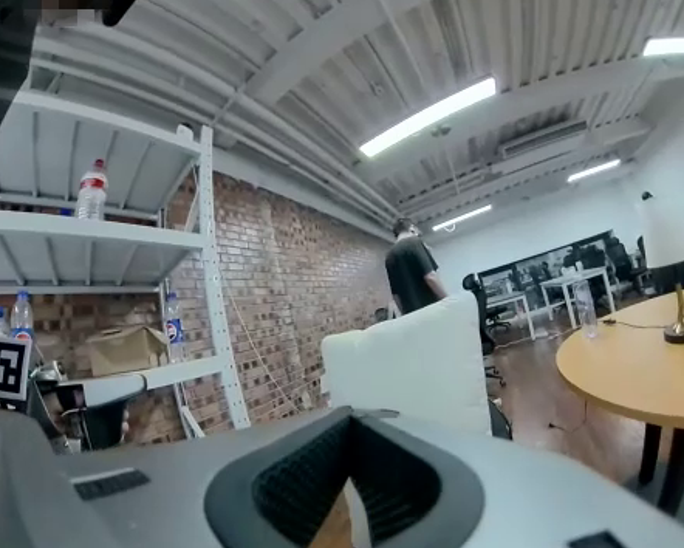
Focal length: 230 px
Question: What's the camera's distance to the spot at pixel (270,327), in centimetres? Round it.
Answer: 164

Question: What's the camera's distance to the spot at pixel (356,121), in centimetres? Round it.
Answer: 224

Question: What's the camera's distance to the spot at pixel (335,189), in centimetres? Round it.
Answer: 270

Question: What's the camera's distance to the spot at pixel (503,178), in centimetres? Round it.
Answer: 330

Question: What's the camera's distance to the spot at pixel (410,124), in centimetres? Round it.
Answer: 163

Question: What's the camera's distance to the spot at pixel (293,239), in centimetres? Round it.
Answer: 217

